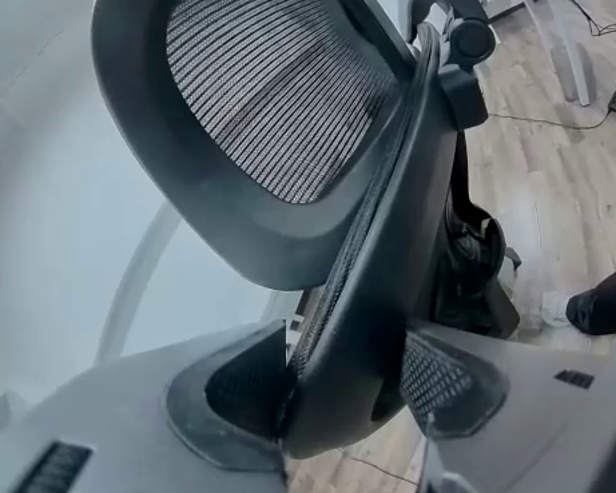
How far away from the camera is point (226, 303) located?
1.625 meters

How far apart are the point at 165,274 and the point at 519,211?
7.471ft

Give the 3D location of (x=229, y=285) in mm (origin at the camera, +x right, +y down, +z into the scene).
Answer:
(-650, 324, 1645)

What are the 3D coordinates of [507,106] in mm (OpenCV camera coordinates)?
(1480, -1038, 858)

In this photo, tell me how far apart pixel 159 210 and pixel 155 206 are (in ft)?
0.185

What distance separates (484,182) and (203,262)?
2.064 metres

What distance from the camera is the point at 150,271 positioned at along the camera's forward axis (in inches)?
51.80

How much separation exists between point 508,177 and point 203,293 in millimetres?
2242

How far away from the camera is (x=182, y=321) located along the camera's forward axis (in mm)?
1423

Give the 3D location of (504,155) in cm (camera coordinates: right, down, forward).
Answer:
(122.5, -55.1, 83.5)

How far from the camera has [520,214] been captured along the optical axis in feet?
2.274

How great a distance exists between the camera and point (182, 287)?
56.84 inches

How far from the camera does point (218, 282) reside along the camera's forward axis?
1.597m

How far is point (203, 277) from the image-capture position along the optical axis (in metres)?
1.537

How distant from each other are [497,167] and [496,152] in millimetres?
134

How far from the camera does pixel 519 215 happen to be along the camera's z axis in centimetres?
69.8

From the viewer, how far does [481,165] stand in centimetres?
96.9
